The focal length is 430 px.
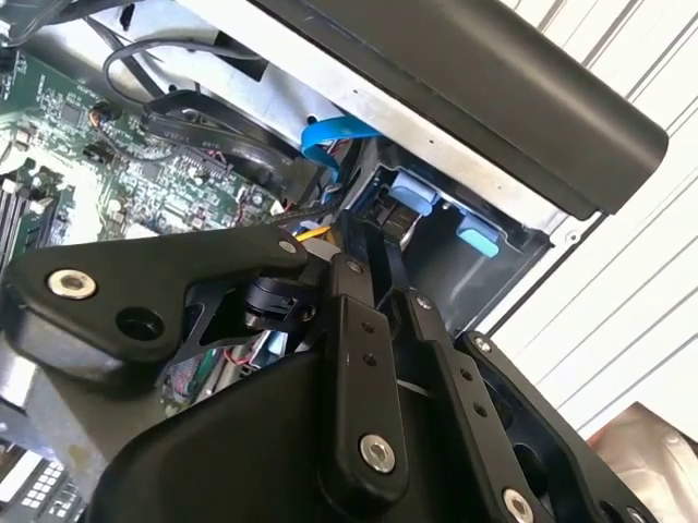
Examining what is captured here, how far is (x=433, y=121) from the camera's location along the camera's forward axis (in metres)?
0.132

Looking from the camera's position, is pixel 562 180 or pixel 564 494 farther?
pixel 562 180

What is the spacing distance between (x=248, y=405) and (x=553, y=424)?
2.73 inches

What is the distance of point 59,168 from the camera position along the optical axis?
0.299 metres

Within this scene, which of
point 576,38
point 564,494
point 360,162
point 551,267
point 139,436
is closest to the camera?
point 139,436

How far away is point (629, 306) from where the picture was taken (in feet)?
1.181

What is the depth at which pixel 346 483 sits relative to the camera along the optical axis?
6.1cm

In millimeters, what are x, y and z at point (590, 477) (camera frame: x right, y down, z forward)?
(48, 43, 84)

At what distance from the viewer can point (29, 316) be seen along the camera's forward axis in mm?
62

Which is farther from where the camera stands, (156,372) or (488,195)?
(488,195)

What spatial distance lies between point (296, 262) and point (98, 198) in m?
0.263

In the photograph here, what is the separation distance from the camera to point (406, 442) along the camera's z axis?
7.9cm

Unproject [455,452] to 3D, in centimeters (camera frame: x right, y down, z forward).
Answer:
(1.9, 3.5, 7.7)

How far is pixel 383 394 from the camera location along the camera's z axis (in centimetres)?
7.8

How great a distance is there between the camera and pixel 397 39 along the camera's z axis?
0.397 feet

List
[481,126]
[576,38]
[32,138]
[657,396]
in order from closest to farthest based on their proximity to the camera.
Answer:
[481,126] → [576,38] → [32,138] → [657,396]

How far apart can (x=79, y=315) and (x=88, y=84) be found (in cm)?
28.2

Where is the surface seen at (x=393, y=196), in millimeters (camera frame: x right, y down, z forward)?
(17, -23, 157)

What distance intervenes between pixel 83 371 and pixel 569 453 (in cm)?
9.3

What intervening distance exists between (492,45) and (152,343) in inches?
4.62

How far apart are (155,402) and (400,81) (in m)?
0.105

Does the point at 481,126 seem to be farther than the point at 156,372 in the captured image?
Yes

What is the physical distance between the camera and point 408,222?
166mm
